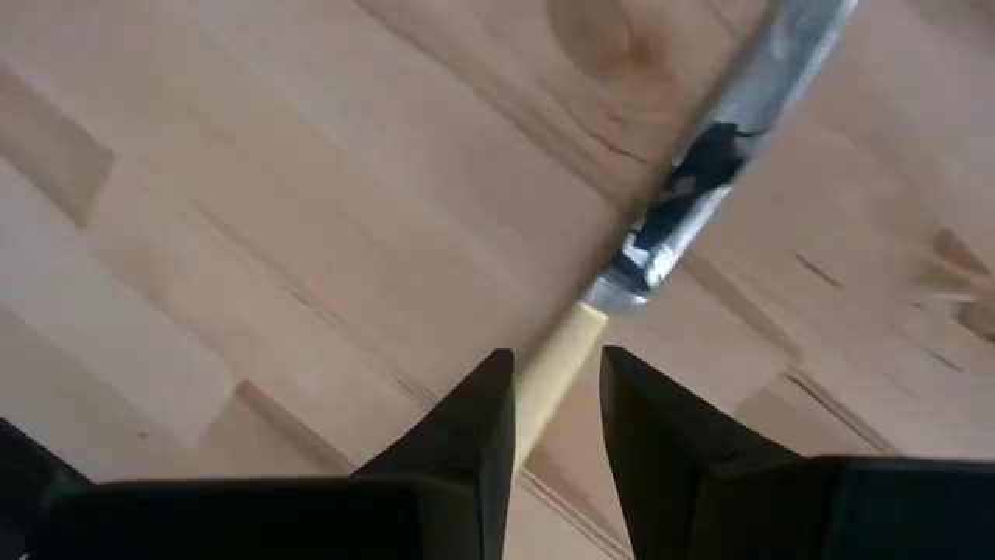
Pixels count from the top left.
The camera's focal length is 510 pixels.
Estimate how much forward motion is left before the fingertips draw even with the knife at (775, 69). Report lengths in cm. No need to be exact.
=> 3 centimeters.
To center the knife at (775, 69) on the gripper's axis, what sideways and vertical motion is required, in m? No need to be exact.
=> 0.05 meters to the right, then 0.06 meters up.
